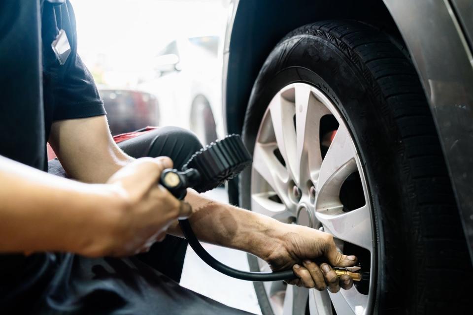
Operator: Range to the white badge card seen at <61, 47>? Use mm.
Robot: ~978 millimetres
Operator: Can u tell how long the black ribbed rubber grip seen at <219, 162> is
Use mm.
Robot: ~88 millimetres
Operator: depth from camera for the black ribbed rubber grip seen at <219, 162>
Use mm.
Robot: ~821 millimetres
